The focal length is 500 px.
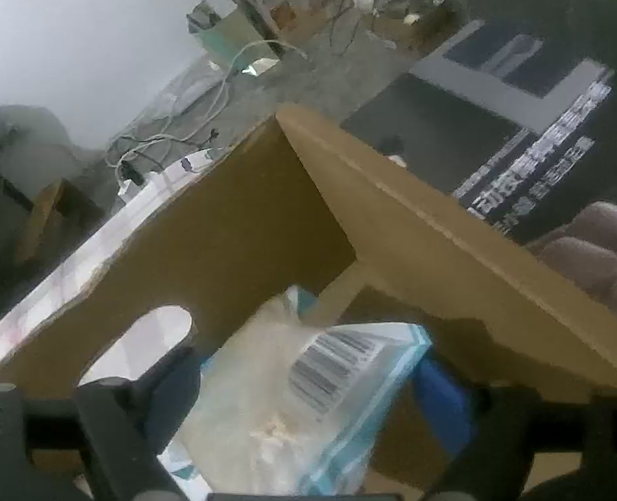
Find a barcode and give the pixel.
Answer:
(335, 365)

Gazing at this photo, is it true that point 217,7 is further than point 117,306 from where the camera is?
Yes

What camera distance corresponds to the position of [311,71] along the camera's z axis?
4.310 ft

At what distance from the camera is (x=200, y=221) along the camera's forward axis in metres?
0.199

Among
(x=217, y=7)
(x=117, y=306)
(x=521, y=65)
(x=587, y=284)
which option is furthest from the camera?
(x=217, y=7)

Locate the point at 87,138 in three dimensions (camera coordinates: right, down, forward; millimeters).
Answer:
(-805, -407, 1661)

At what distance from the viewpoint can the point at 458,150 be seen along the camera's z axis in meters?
0.356

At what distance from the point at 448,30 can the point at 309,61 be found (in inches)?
16.72

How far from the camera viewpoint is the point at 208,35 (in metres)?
1.406

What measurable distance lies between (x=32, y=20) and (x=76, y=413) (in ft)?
5.653

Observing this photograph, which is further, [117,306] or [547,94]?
[547,94]

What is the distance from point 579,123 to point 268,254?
0.252 metres

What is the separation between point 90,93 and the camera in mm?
1580

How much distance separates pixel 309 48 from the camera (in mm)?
1399

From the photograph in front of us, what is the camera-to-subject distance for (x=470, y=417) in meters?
0.087

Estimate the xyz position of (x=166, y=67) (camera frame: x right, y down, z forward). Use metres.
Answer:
(-0.513, -0.660, 1.658)

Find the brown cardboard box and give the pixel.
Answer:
(430, 234)

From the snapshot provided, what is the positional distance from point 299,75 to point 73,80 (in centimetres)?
81.7

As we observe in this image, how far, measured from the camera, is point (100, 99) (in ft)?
5.270
